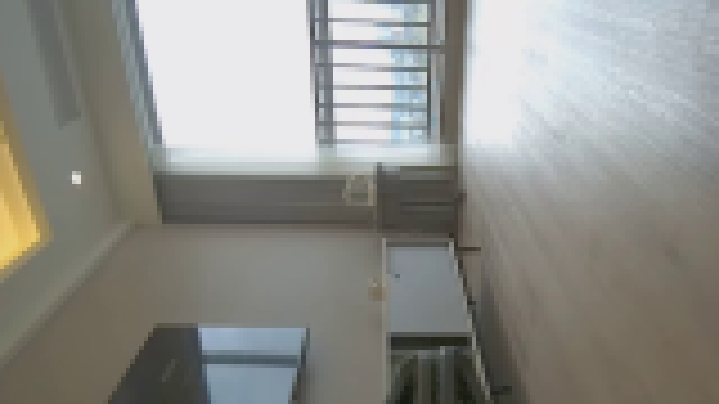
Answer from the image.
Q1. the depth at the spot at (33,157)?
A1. 11.0 feet

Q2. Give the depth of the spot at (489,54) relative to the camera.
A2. 8.5 feet

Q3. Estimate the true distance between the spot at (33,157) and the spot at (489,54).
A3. 8.2 feet

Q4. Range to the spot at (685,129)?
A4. 2.9 feet

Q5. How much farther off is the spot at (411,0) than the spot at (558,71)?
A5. 6.5 feet

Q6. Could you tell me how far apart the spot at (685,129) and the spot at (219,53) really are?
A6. 10.7 feet

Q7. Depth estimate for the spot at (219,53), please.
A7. 12.3 feet

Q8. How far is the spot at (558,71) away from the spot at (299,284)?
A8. 6.0 feet

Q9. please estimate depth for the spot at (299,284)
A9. 9.8 feet

